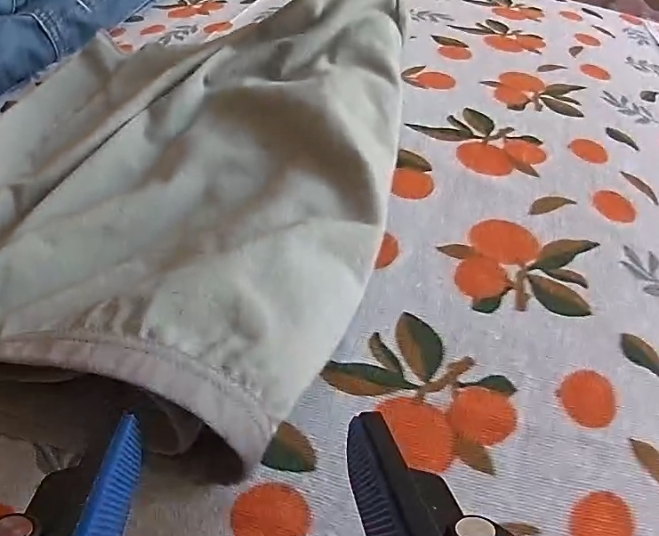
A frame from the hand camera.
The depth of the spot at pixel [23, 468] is 14 centimeters.
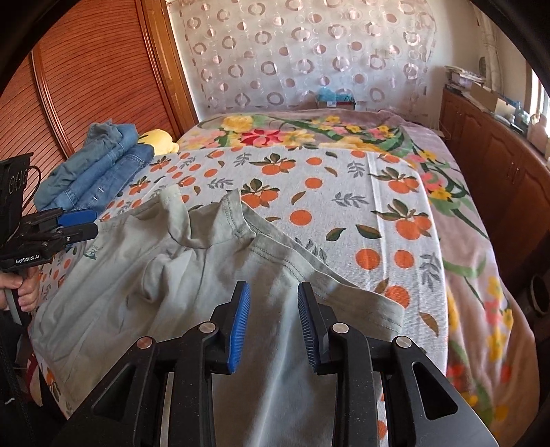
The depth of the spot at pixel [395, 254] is 15 centimeters.
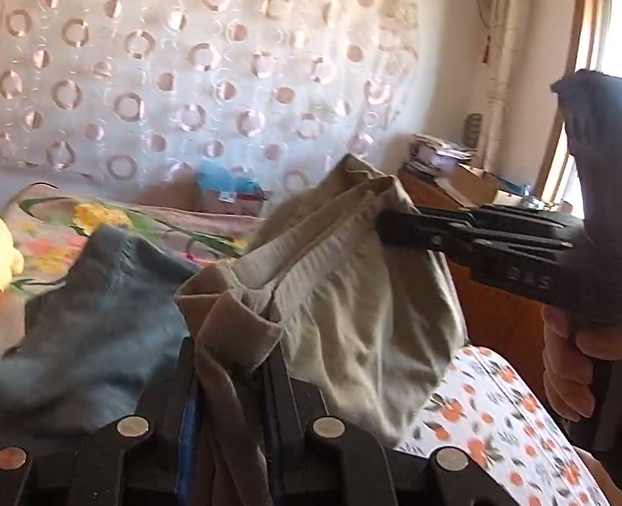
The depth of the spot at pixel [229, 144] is 202 centimeters.
